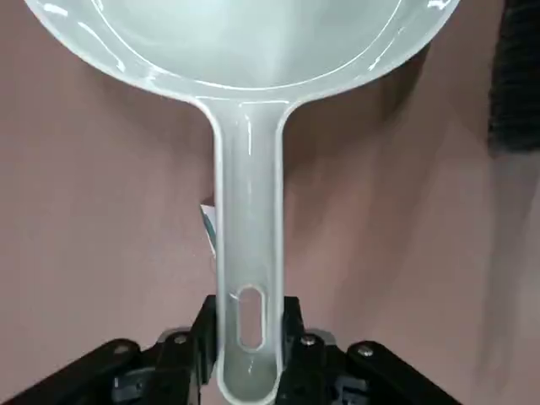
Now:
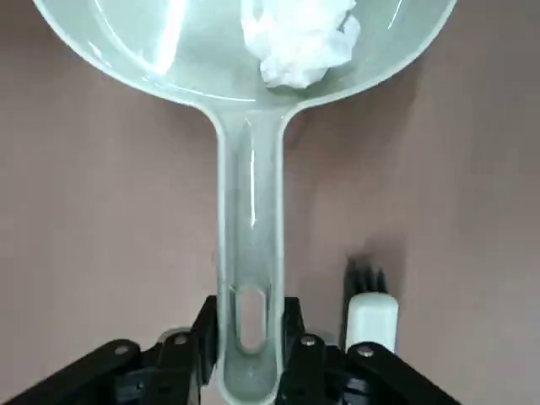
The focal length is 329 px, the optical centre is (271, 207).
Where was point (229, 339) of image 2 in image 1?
moved
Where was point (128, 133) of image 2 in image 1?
out of view
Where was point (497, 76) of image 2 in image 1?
out of view
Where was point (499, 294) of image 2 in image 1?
out of view
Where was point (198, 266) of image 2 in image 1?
out of view
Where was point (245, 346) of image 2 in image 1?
moved
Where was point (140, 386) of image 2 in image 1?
on the gripper
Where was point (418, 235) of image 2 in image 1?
out of view
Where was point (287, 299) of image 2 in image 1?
on the gripper
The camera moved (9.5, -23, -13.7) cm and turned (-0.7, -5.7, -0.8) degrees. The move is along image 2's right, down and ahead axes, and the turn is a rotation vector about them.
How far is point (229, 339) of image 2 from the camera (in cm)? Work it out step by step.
Same point in image 1: it moved, so can't triangulate
Depth by eye: about 14.5 cm
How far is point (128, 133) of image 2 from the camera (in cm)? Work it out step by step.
Same point in image 1: out of view, so can't triangulate
Depth by eye: about 29.1 cm
